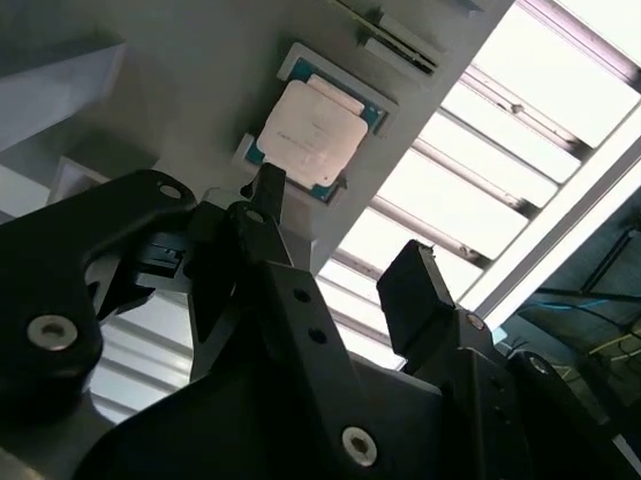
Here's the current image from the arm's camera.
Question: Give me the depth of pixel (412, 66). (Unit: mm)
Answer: 194 mm

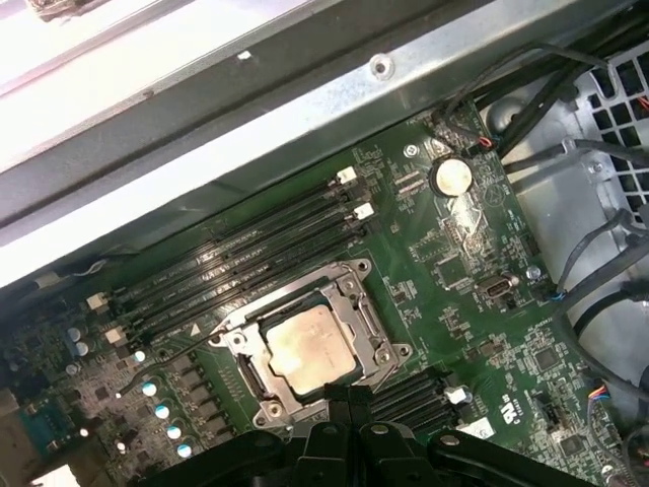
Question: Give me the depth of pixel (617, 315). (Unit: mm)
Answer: 251 mm

